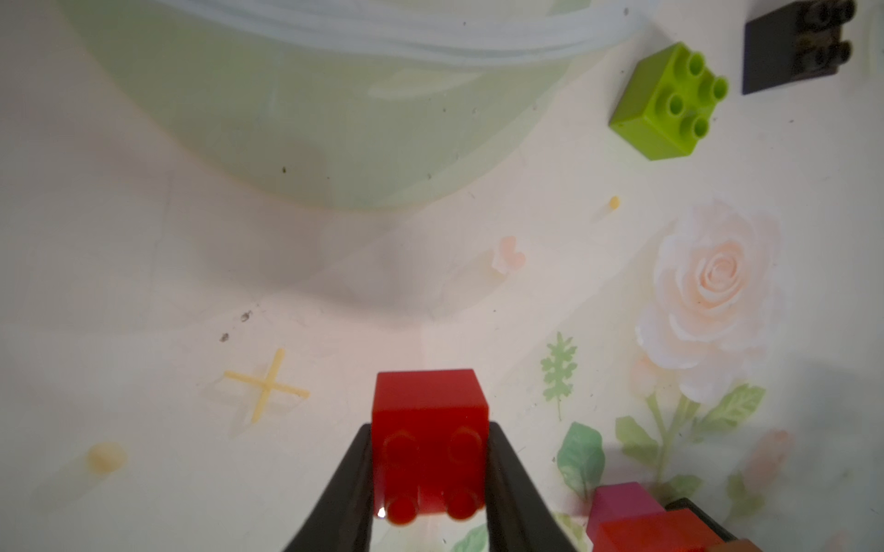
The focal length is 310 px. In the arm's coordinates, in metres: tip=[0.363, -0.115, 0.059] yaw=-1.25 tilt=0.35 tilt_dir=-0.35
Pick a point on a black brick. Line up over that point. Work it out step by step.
Black brick: pixel (794, 48)
Going straight down, the gripper lands at: (432, 442)
Gap right in the picture ≈ 0.180 m
Gap up in the picture ≈ 0.132 m
Picture right, in the arm's axes = (cos(yaw), sin(yaw)) = (cos(-1.25), sin(-1.25)) = (0.315, -0.949)
Picture up, in the arm's axes = (-sin(yaw), cos(yaw)) = (0.949, 0.315)
Move = gap right × picture right + gap up × picture up = 0.180 × (0.315, -0.949) + 0.132 × (0.949, 0.315) = (0.182, -0.129) m
Target = tip + move = (0.363, -0.115) + (0.182, -0.129) = (0.545, -0.244) m
Distance to move = √(0.182² + (-0.129)²) = 0.223 m
Lined up to begin with (within 0.02 m)? 0.223 ≥ 0.02, so no
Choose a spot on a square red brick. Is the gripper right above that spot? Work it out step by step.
Square red brick: pixel (430, 415)
Going straight down, the gripper lands at: (432, 442)
Gap right in the picture ≈ -0.004 m
Gap up in the picture ≈ 0.019 m
Picture right, in the arm's axes = (cos(yaw), sin(yaw)) = (cos(-1.25), sin(-1.25)) = (0.315, -0.949)
Picture up, in the arm's axes = (-sin(yaw), cos(yaw)) = (0.949, 0.315)
Move = gap right × picture right + gap up × picture up = -0.004 × (0.315, -0.949) + 0.019 × (0.949, 0.315) = (0.017, 0.010) m
Target = tip + move = (0.363, -0.115) + (0.017, 0.010) = (0.380, -0.105) m
Distance to move = √(0.017² + 0.010²) = 0.01972 m
Lined up (within 0.02 m)? 0.01972 < 0.02, so yes
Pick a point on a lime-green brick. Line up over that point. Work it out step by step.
Lime-green brick: pixel (669, 107)
Going straight down, the gripper lands at: (432, 442)
Gap right in the picture ≈ 0.114 m
Gap up in the picture ≈ 0.104 m
Picture right, in the arm's axes = (cos(yaw), sin(yaw)) = (cos(-1.25), sin(-1.25)) = (0.315, -0.949)
Picture up, in the arm's axes = (-sin(yaw), cos(yaw)) = (0.949, 0.315)
Move = gap right × picture right + gap up × picture up = 0.114 × (0.315, -0.949) + 0.104 × (0.949, 0.315) = (0.135, -0.075) m
Target = tip + move = (0.363, -0.115) + (0.135, -0.075) = (0.498, -0.190) m
Distance to move = √(0.135² + (-0.075)²) = 0.154 m
Lined up to begin with (within 0.02 m)? 0.154 ≥ 0.02, so no
